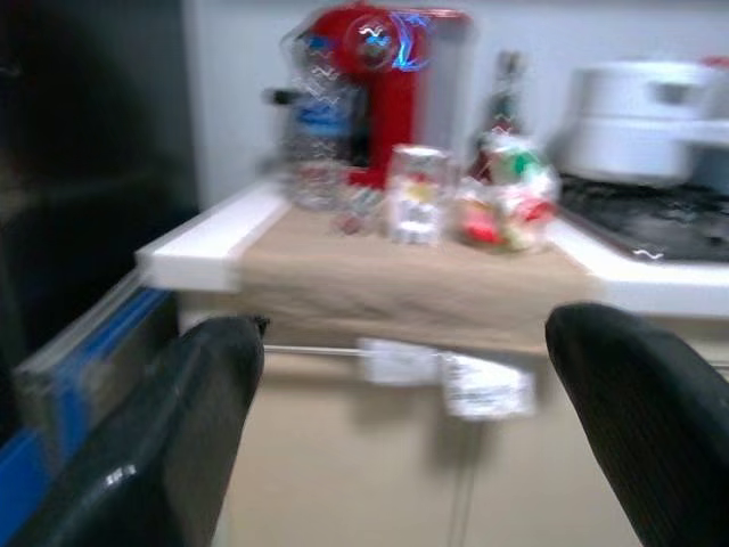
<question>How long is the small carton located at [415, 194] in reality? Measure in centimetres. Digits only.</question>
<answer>10.4</answer>
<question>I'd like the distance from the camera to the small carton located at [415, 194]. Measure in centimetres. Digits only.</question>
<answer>48.5</answer>
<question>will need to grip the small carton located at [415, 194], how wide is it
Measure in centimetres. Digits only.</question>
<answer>6.5</answer>
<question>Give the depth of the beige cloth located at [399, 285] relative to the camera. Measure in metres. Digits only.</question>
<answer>0.437</answer>
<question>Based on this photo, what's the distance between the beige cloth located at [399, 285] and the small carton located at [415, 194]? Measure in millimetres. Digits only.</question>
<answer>107</answer>
